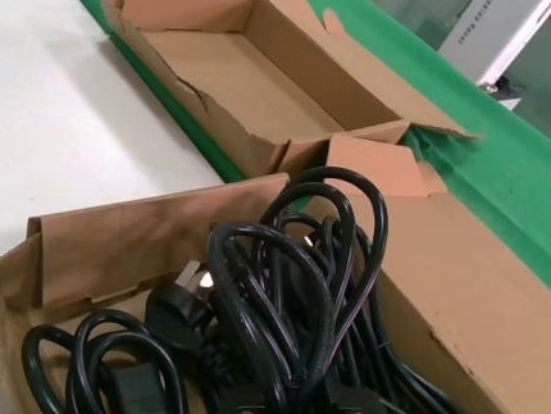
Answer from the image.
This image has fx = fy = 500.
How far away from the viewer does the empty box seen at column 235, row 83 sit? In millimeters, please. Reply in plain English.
Close to 504 mm.
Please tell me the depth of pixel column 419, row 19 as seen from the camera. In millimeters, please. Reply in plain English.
Somewhere near 3933 mm.
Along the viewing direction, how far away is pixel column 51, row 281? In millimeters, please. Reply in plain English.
Close to 239 mm.
